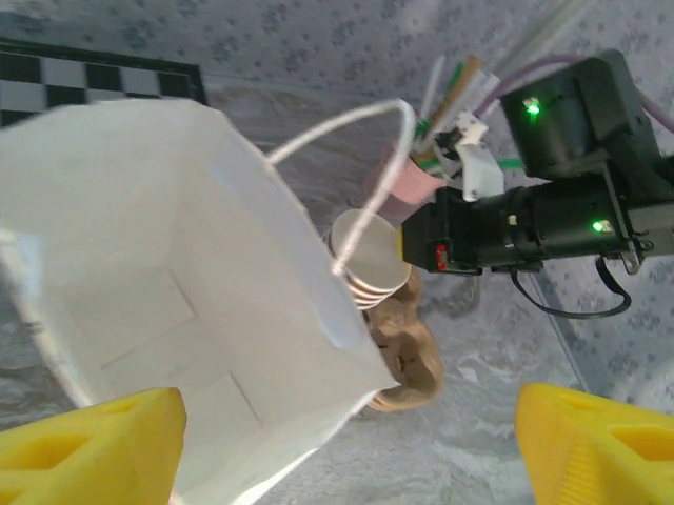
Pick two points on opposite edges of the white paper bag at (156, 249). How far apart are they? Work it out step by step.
Actual size: about 20.9 cm
Edges: (78, 106), (280, 478)
Apparent size = sqrt((280 - 78)^2 + (478 - 106)^2) = 423 px
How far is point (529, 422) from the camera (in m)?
0.087
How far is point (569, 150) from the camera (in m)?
0.254
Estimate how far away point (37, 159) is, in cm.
21.3
